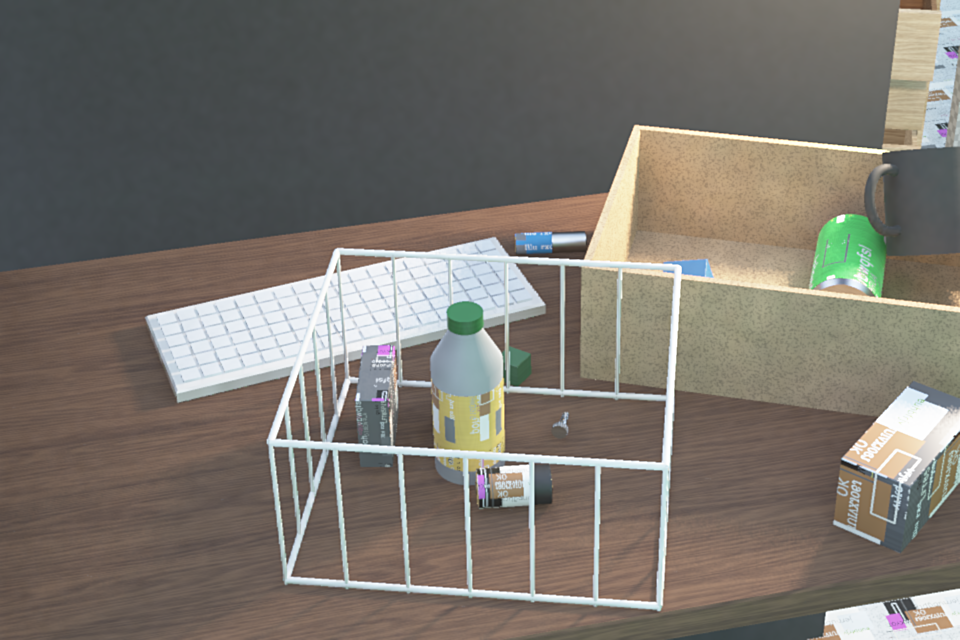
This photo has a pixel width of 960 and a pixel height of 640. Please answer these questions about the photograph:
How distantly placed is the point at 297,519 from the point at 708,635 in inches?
49.05

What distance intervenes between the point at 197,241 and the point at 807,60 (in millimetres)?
726

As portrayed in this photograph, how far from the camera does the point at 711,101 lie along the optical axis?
2055 mm

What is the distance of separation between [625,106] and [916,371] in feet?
2.020

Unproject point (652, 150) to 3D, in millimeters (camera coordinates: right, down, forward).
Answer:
(170, -167, 1766)

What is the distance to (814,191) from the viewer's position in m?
1.747

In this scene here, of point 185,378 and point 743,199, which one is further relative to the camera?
point 743,199

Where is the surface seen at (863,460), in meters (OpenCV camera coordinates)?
(0.303, 0.111, 1.411)

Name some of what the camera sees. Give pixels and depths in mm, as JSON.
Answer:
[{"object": "mug", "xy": [917, 201], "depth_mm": 1638}, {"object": "keyboard", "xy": [282, 313], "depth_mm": 1696}]

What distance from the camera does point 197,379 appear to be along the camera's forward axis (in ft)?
5.287

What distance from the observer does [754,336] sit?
1553mm

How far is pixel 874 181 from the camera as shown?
1.636 meters

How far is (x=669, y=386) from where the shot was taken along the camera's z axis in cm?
137.2

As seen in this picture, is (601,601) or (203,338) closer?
(601,601)

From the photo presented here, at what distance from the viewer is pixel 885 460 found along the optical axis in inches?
55.51

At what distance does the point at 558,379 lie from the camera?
162.3 centimetres

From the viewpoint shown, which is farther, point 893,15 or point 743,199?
point 893,15

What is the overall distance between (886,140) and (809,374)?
1.764 meters
